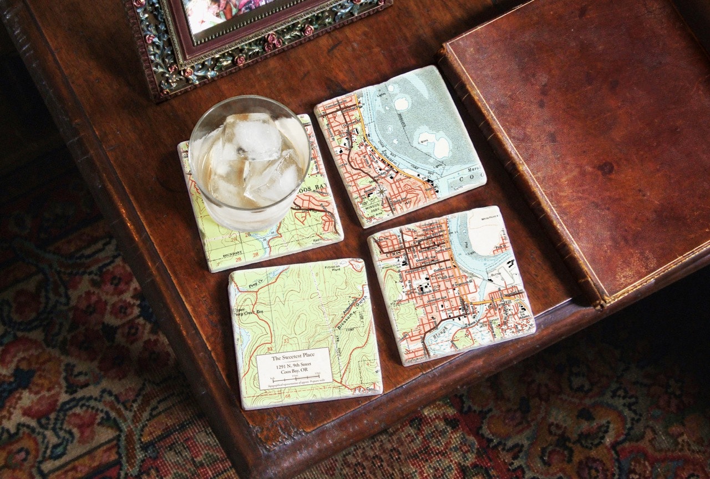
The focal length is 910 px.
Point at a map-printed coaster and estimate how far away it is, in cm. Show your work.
Location: (400, 146)
Opposite edges: (317, 117), (484, 174)
Apparent size = √((484 - 317)² + (174 - 117)²) = 176 px
Real size ≈ 13.3 cm
Distance from the camera = focal length · real size / apparent size = 910 · 13.3 / 176 = 68.8 cm
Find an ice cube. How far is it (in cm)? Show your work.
Location: (254, 136)
Opposite edges: (224, 121), (280, 149)
Apparent size = √((280 - 224)² + (149 - 121)²) = 63 px
Real size ≈ 4.4 cm
Distance from the camera = focal length · real size / apparent size = 910 · 4.4 / 63 = 63.6 cm
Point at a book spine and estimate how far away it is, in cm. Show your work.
Location: (522, 178)
Opposite edges: (443, 48), (603, 306)
Apparent size = √((603 - 443)² + (306 - 48)²) = 304 px
Real size ≈ 22.6 cm
Distance from the camera = focal length · real size / apparent size = 910 · 22.6 / 304 = 67.7 cm
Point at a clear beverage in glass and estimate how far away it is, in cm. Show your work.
Location: (248, 162)
Opposite edges: (247, 230), (251, 95)
Apparent size = √((251 - 247)² + (230 - 95)²) = 135 px
Real size ≈ 9.5 cm
Distance from the camera = focal length · real size / apparent size = 910 · 9.5 / 135 = 64.0 cm
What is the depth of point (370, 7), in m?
0.702
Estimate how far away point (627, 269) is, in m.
0.662
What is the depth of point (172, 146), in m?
0.679
